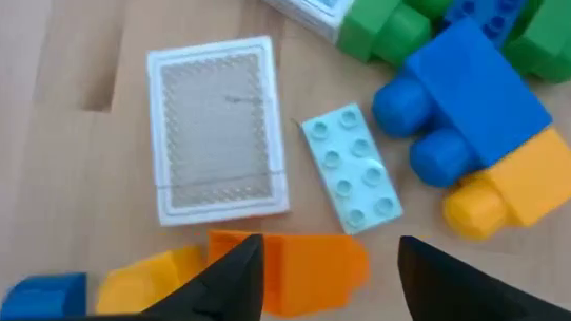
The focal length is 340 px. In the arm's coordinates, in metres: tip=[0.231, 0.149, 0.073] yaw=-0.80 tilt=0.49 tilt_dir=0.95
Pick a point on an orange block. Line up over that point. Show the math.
Orange block: pixel (307, 272)
Going straight down, the gripper lands at: (336, 247)
Offset right in the image ≈ -0.012 m
Offset up in the image ≈ -0.009 m
Image right, in the arm's axes = (cos(yaw), sin(yaw)) = (cos(-0.80), sin(-0.80)) = (0.697, -0.717)
Image up, in the arm's axes = (-sin(yaw), cos(yaw)) = (0.717, 0.697)
Move = offset right · image right + offset up · image up = -0.012 · (0.697, -0.717) + (-0.009) · (0.717, 0.697) = (-0.015, 0.002) m
New position = tip + move = (0.231, 0.149) + (-0.015, 0.002) = (0.216, 0.151) m
Length of the move = √((-0.015)² + 0.002²) = 0.015 m
Lined up before the move (within 0.02 m)? 0.015 < 0.02, so yes
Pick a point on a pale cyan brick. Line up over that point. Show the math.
Pale cyan brick: pixel (351, 169)
Going straight down, the gripper lands at: (336, 247)
Offset right in the image ≈ 0.007 m
Offset up in the image ≈ 0.038 m
Image right, in the arm's axes = (cos(yaw), sin(yaw)) = (cos(-0.80), sin(-0.80)) = (0.697, -0.717)
Image up, in the arm's axes = (-sin(yaw), cos(yaw)) = (0.717, 0.697)
Move = offset right · image right + offset up · image up = 0.007 · (0.697, -0.717) + 0.038 · (0.717, 0.697) = (0.032, 0.021) m
New position = tip + move = (0.231, 0.149) + (0.032, 0.021) = (0.263, 0.170) m
Length of the move = √(0.032² + 0.021²) = 0.038 m
Lined up before the move (within 0.02 m)? 0.038 ≥ 0.02, so no
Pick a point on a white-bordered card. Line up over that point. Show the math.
White-bordered card: pixel (218, 130)
Going straight down, the gripper lands at: (336, 247)
Offset right in the image ≈ -0.057 m
Offset up in the image ≈ 0.056 m
Image right, in the arm's axes = (cos(yaw), sin(yaw)) = (cos(-0.80), sin(-0.80)) = (0.697, -0.717)
Image up, in the arm's axes = (-sin(yaw), cos(yaw)) = (0.717, 0.697)
Move = offset right · image right + offset up · image up = -0.057 · (0.697, -0.717) + 0.056 · (0.717, 0.697) = (0.000, 0.080) m
New position = tip + move = (0.231, 0.149) + (0.000, 0.080) = (0.231, 0.229) m
Length of the move = √(0.000² + 0.080²) = 0.080 m
Lined up before the move (within 0.02 m)? 0.080 ≥ 0.02, so no
